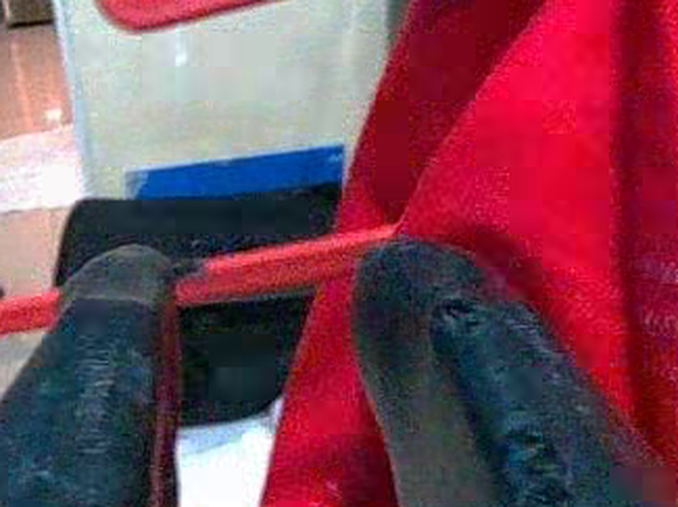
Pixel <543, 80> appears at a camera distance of 11.8 centimeters.
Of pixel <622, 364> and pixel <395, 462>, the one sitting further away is pixel <622, 364>.
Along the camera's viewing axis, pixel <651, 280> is 11.4 centimeters out.
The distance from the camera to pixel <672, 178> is 10.9 centimeters.
